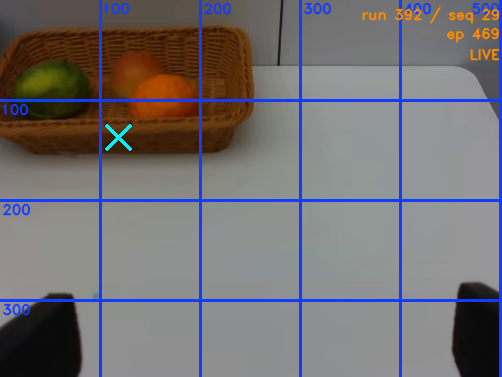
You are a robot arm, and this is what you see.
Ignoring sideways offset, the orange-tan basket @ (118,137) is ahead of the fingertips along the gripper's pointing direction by 15.3 inches.
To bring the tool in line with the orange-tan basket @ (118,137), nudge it left.
